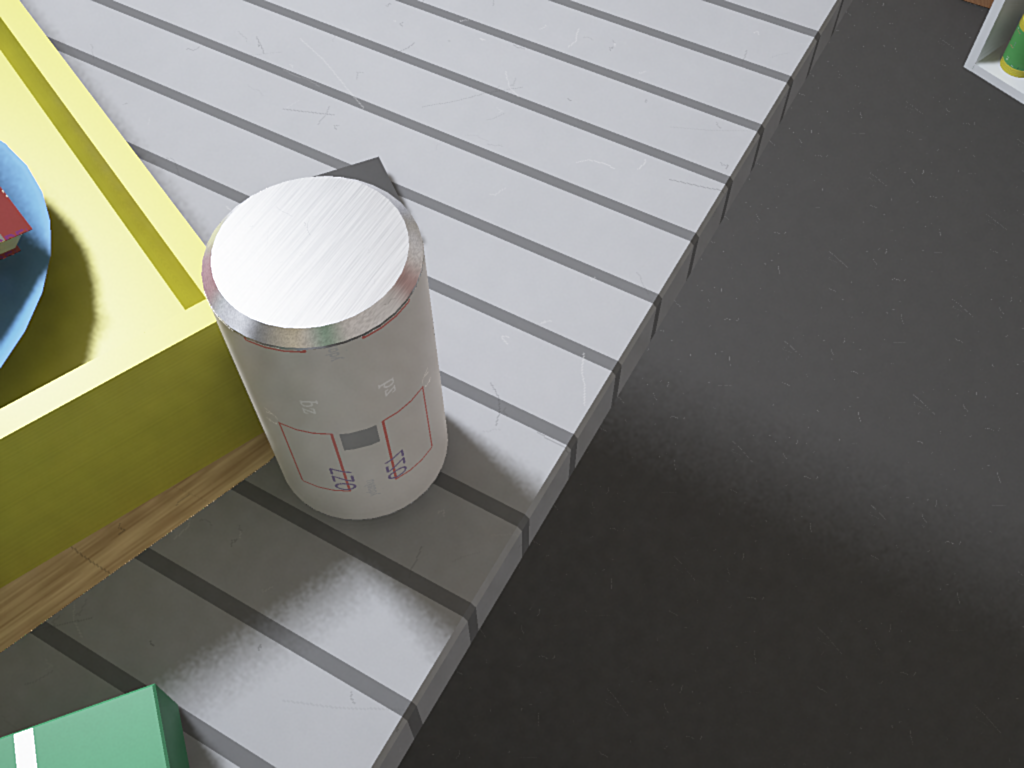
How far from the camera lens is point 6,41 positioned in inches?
18.31

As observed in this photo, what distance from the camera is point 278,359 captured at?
0.29 meters

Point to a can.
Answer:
[333,340]

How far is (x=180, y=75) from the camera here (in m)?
0.52

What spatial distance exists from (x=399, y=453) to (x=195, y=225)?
0.19m

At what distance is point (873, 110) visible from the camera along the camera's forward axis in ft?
5.76

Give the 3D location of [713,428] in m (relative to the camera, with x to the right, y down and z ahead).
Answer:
(0.285, 0.063, 1.411)

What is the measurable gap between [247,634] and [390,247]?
0.15 metres

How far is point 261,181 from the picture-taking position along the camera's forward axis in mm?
476

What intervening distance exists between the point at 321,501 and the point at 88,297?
0.512 ft

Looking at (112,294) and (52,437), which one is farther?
(112,294)

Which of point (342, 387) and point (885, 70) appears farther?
point (885, 70)

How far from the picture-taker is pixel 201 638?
35.6 cm

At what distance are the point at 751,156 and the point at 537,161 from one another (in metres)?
0.11

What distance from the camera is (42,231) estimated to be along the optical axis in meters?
0.42

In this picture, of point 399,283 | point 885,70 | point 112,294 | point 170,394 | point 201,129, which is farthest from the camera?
point 885,70

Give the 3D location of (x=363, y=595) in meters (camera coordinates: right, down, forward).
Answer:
(-0.054, 0.077, 0.364)

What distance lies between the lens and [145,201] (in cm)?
36.8
